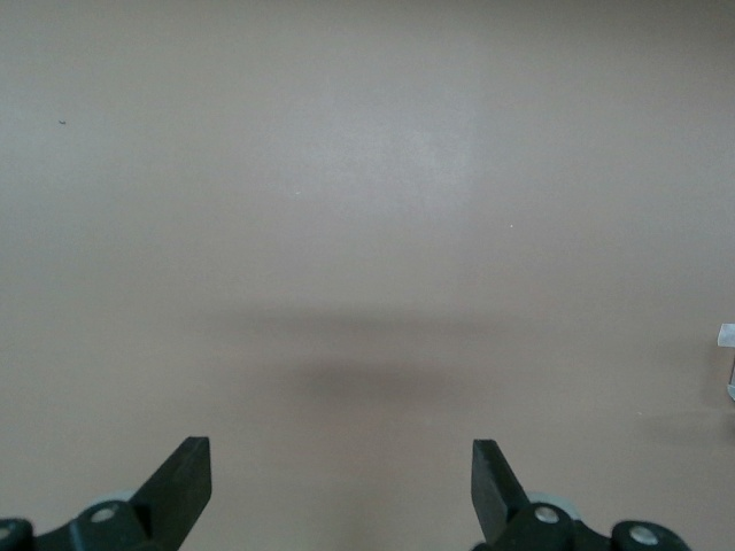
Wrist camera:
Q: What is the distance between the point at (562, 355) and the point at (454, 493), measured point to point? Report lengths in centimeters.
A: Approx. 24.3cm
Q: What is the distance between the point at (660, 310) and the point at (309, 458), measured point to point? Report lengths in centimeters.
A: Approx. 51.0cm
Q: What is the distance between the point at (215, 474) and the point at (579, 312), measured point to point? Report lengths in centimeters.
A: Approx. 54.7cm
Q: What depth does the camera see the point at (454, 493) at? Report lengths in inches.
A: Approx. 24.4in
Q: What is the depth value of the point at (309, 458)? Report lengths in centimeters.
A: Approx. 62.0cm
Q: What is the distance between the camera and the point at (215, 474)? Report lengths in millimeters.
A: Approx. 626mm
